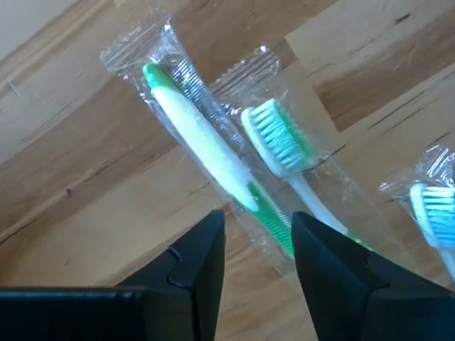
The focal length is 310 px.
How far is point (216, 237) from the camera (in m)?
0.082
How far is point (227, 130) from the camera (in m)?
0.123
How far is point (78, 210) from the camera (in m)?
0.133
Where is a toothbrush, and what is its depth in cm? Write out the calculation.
Position in the image: (227, 170)
Opposite edges: (208, 170), (232, 149)
Size in pixels = sqrt((232 - 208)^2 + (170 - 149)^2) = 32 px
Real size: about 1.2 cm
Distance from the camera = focal length * real size / size in pixels = 310 * 1.2 / 32 = 11.6 cm
